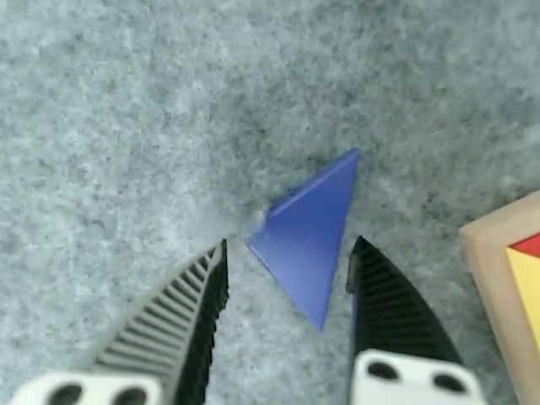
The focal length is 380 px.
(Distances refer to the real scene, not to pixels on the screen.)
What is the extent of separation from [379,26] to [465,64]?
3.2 centimetres

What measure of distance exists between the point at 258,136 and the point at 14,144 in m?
0.081

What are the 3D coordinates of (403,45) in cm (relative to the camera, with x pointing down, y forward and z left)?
(-5.2, 12.4, -4.4)

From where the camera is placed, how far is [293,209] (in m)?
0.127

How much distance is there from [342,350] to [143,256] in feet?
0.281

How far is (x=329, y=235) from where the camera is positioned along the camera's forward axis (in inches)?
5.11

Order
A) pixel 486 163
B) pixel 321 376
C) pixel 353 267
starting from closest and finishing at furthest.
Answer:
pixel 353 267 < pixel 486 163 < pixel 321 376

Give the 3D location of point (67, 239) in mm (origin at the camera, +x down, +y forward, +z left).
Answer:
(12, 137, 72)

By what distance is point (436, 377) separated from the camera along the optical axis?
0.074 metres

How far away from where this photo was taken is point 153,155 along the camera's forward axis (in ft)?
0.428

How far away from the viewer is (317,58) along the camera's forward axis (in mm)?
124

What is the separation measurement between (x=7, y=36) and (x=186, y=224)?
0.267 ft

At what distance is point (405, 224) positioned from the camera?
0.457 feet

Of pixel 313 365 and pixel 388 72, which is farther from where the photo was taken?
pixel 313 365

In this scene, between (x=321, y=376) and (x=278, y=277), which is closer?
(x=278, y=277)

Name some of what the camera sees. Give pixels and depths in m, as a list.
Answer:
- dark blue triangle (308, 228): 0.129 m

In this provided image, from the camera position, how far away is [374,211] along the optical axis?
0.138m

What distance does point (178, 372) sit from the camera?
7.7cm
